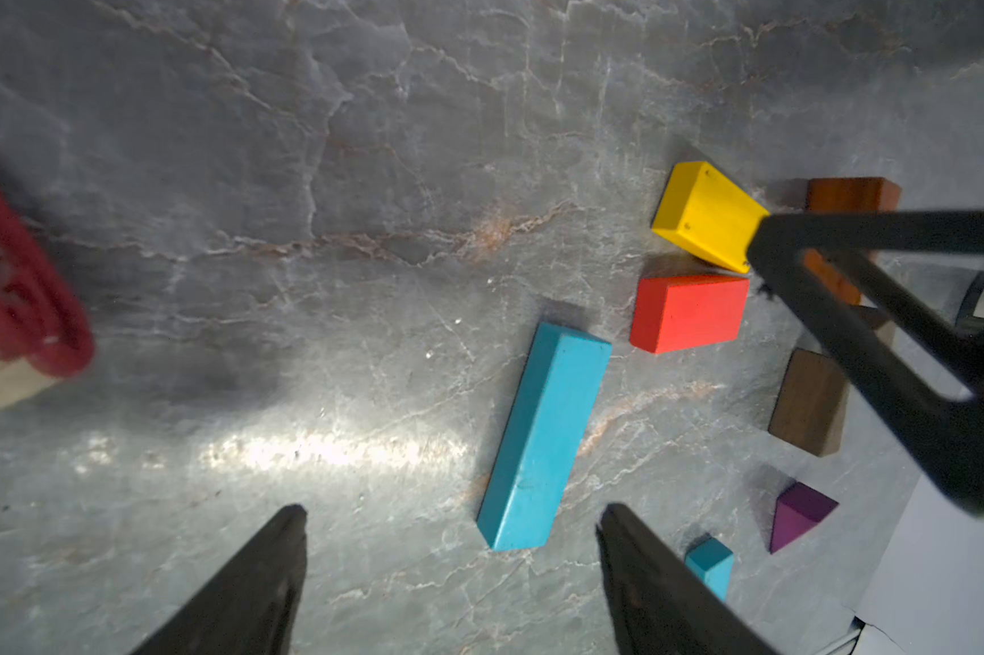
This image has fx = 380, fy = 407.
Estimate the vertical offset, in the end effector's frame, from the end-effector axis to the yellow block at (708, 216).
4.8 cm up
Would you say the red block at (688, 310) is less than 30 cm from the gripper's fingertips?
yes
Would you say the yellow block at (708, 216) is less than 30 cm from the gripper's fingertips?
yes
